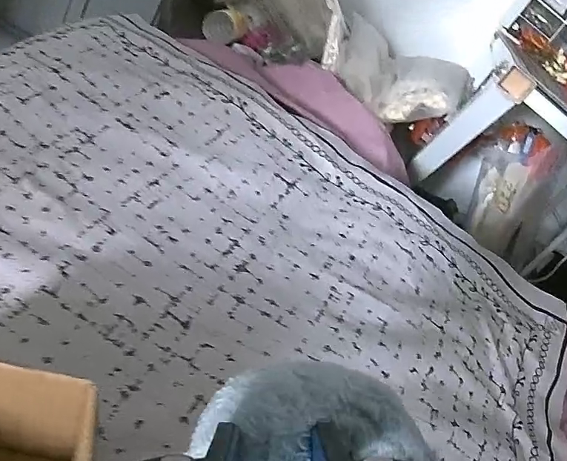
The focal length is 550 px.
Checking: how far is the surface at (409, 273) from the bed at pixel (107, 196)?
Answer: 31.9 cm
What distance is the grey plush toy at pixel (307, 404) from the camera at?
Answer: 15.0 cm
